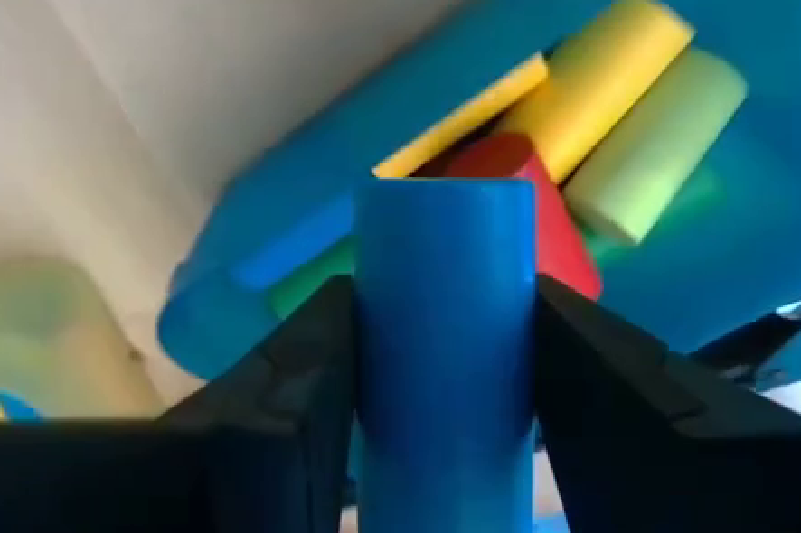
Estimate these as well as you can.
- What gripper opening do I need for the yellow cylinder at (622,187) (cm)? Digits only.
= 2.7
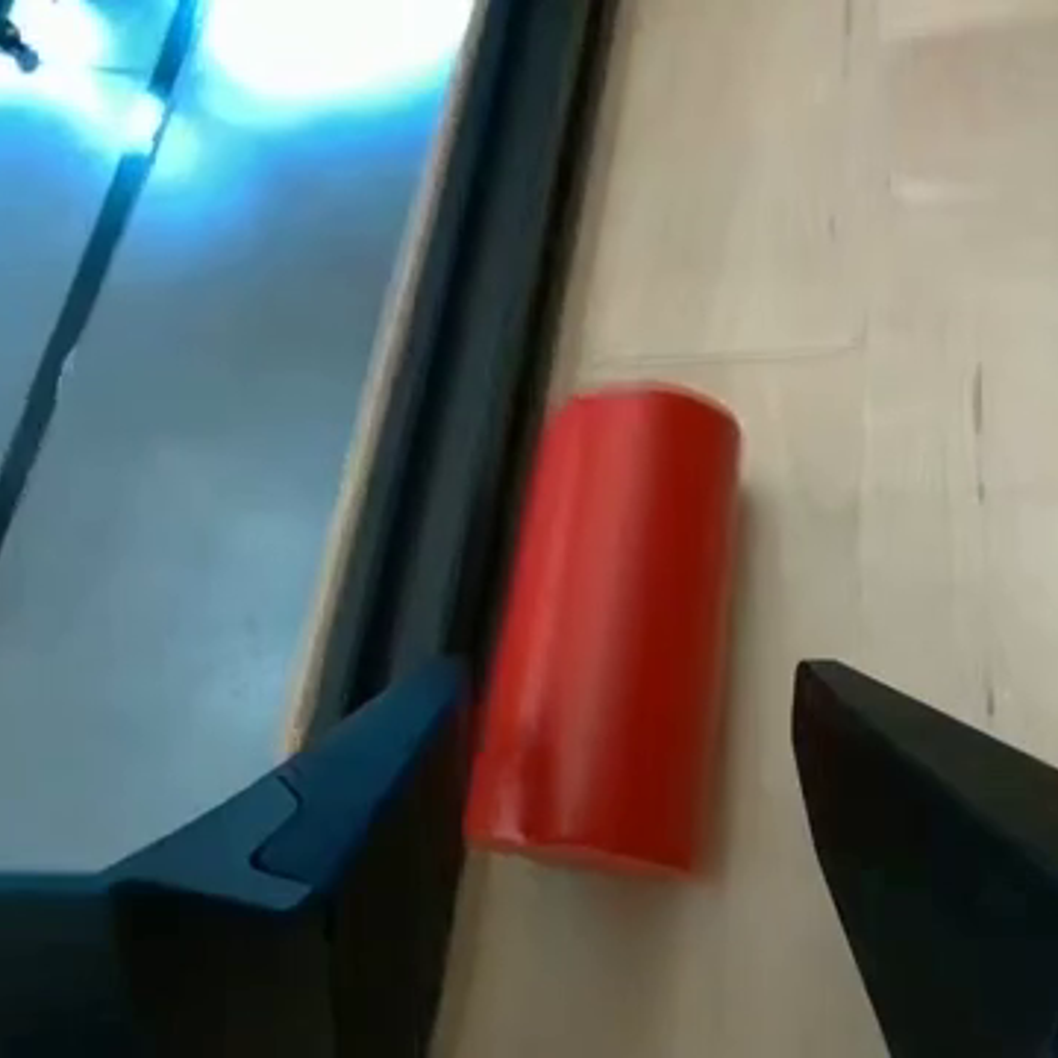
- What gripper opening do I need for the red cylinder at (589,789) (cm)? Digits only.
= 2.9
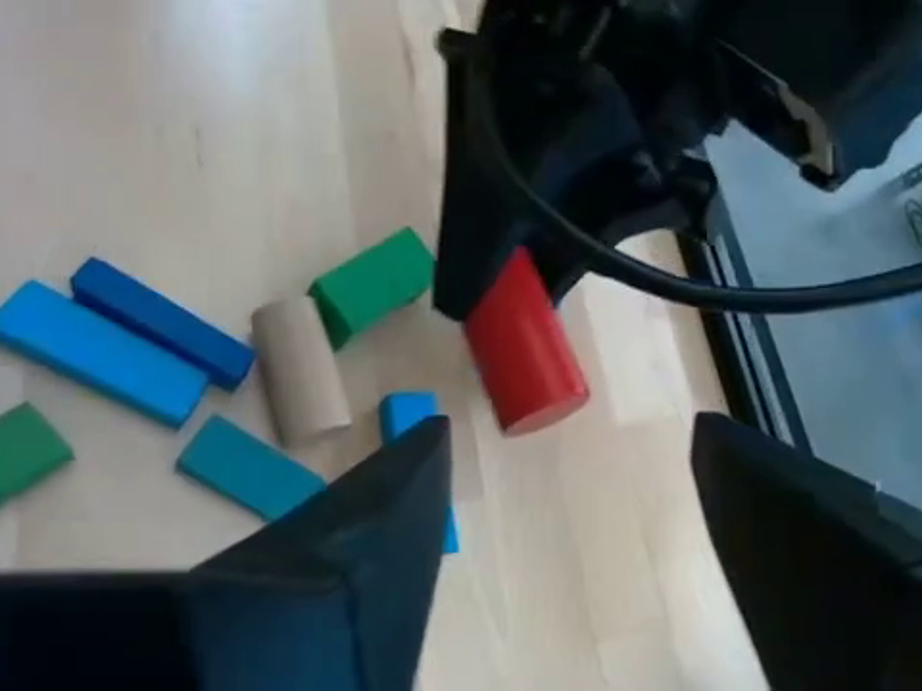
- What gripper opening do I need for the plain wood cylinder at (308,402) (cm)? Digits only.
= 3.1
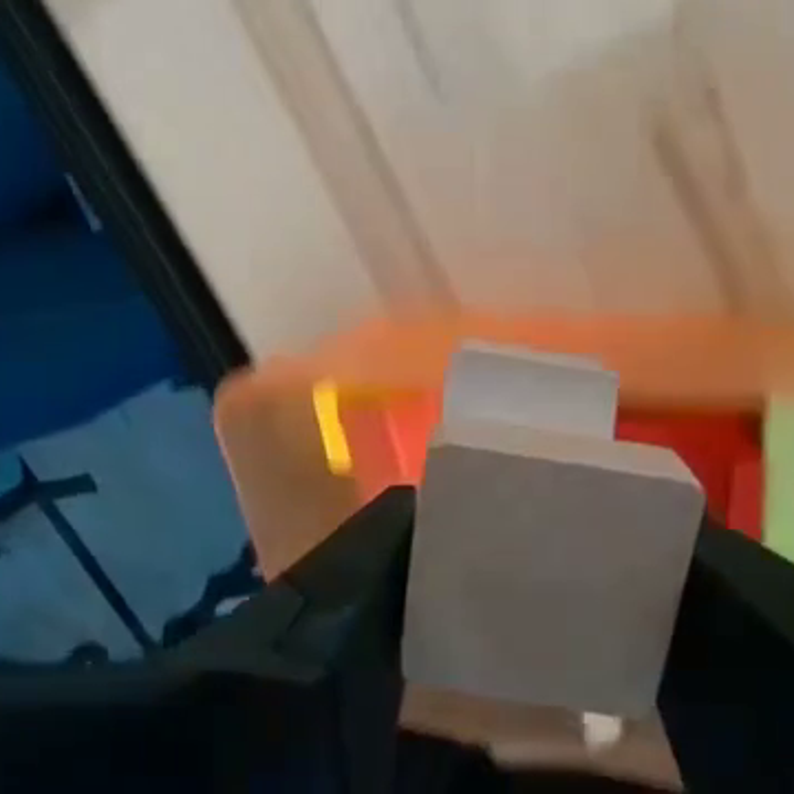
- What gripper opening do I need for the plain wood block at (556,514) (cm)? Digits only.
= 3.1
